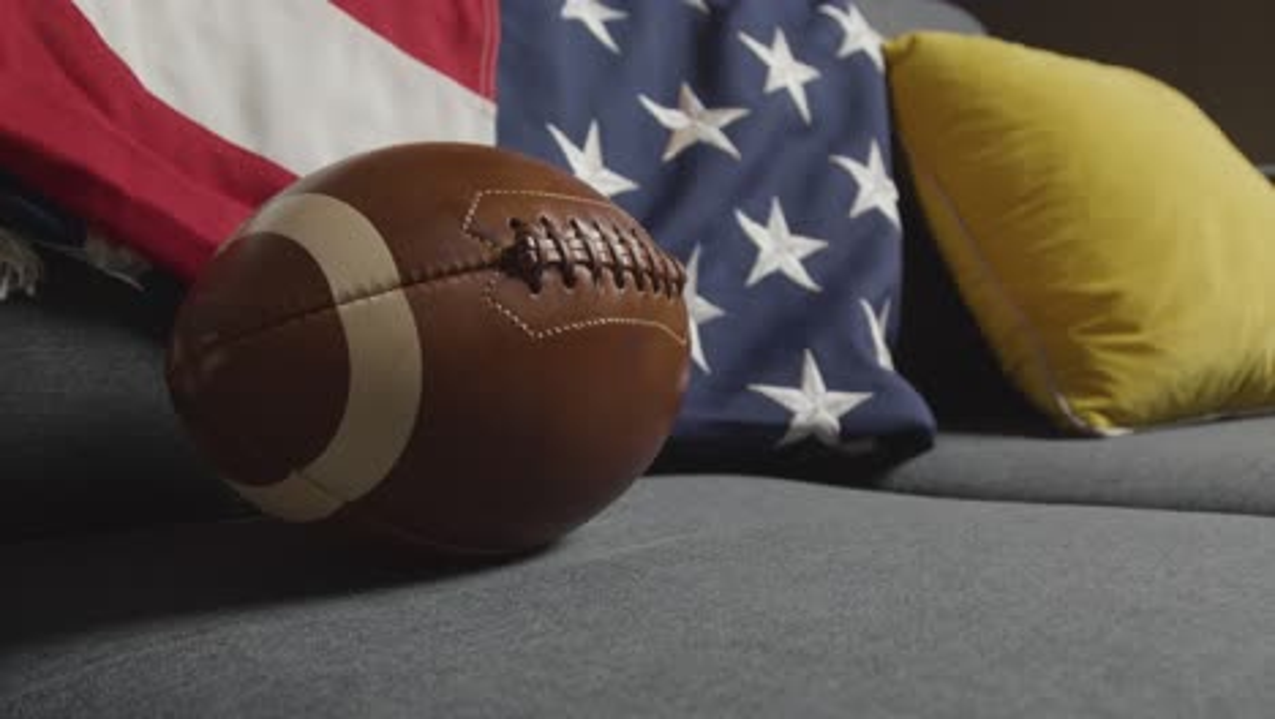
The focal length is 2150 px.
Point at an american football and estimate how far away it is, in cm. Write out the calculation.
Location: (434, 352)
Endpoints: (172, 358), (685, 341)
Span in pixels = √((685 - 172)² + (358 - 341)²) = 513 px
Actual span ≈ 23.0 cm
Distance = focal length · actual span / span in pixels = 2150 · 23.0 / 513 = 96.4 cm
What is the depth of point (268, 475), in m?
0.972
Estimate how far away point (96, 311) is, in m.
1.160
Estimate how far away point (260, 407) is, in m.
0.945
